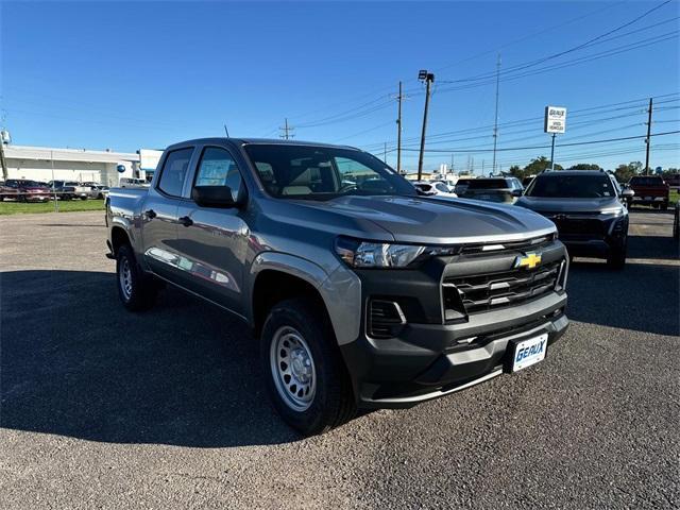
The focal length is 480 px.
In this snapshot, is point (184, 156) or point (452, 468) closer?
point (452, 468)

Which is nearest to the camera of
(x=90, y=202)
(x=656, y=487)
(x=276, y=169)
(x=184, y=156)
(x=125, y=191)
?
(x=656, y=487)

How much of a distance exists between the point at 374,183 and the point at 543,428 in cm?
227

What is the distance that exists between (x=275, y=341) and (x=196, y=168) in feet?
6.50

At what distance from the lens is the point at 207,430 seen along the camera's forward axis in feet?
10.1

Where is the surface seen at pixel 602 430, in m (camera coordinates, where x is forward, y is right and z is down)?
(3.05, 1.66, 1.11)

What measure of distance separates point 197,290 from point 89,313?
226 centimetres

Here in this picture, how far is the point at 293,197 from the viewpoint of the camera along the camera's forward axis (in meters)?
3.47

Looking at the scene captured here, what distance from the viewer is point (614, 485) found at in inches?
99.3

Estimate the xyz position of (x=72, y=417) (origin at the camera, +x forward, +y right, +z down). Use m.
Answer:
(3.27, -1.81, 1.10)

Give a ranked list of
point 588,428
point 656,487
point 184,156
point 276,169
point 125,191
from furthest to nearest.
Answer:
point 125,191 > point 184,156 > point 276,169 > point 588,428 > point 656,487

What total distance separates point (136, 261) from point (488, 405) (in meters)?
4.06

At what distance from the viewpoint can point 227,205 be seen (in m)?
3.39

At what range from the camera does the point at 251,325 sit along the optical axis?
11.5ft

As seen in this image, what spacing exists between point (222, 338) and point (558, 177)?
7575mm

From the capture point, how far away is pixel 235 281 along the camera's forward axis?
357cm

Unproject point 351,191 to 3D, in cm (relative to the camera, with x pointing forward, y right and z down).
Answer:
(388, 9, -51)

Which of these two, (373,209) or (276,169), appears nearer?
(373,209)

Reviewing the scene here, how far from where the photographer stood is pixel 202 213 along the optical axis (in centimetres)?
399

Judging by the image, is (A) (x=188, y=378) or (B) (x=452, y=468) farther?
(A) (x=188, y=378)

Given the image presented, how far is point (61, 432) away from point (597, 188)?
9259 mm

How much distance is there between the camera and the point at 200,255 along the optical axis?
159 inches

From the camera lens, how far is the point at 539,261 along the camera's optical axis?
2.99m
